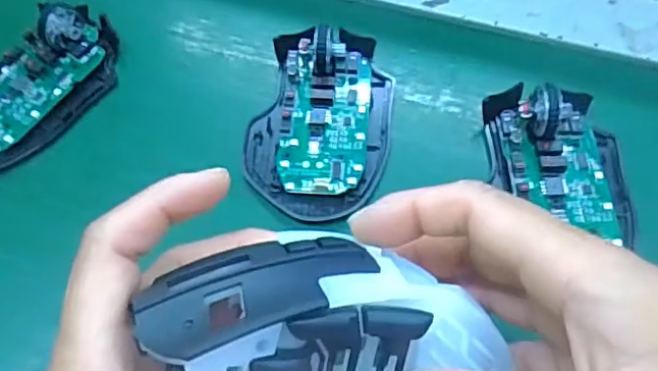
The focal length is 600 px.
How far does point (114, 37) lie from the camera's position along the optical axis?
35.9 centimetres

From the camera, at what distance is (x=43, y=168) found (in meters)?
0.334

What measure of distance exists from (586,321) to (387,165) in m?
0.175

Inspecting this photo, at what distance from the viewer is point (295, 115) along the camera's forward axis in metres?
0.323

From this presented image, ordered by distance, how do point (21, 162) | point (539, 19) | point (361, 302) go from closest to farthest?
point (361, 302), point (21, 162), point (539, 19)

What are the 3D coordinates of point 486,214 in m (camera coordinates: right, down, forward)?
(0.044, 0.008, 0.171)

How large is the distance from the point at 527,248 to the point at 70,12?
0.980ft

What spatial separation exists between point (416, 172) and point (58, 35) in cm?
21.5

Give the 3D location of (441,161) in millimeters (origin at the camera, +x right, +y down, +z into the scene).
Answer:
(59, -13, 316)

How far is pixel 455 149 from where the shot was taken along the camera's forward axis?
32.1cm

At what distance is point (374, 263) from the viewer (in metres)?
0.168

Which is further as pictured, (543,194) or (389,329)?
(543,194)

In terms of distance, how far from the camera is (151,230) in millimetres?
176

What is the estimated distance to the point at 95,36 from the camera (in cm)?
35.7

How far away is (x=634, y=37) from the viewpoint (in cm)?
35.3

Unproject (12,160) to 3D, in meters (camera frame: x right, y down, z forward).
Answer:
(-0.171, -0.013, 0.327)

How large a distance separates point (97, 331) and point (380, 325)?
0.241 feet

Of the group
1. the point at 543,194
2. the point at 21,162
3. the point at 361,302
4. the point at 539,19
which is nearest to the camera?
the point at 361,302

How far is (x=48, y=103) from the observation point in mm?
337

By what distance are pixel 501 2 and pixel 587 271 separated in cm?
26.3

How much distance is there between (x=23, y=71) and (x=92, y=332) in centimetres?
24.2

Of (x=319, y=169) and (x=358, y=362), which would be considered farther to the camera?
(x=319, y=169)

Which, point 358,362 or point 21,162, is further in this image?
point 21,162
